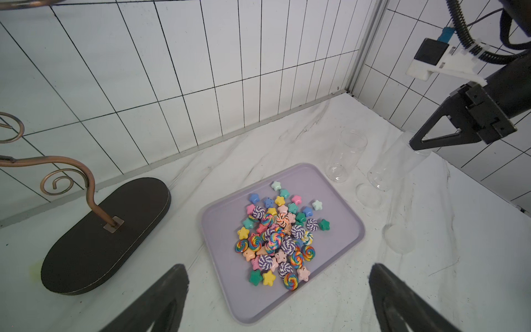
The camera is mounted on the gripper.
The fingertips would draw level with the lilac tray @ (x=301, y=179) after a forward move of 34.8 cm.
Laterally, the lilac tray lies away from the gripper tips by 6.9 cm to the right.
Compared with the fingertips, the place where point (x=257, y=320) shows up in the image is lower.
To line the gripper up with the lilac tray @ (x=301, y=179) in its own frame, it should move 6.9 cm to the right and 15.3 cm down.
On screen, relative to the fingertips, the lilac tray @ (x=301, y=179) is higher.
